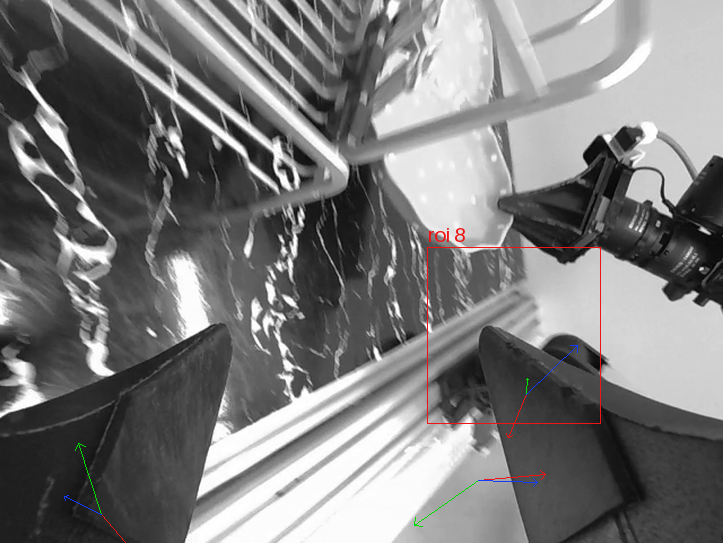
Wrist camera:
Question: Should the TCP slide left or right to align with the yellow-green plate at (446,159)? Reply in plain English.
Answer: I'd say right.

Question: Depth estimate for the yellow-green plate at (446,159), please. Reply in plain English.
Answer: About 412 mm.

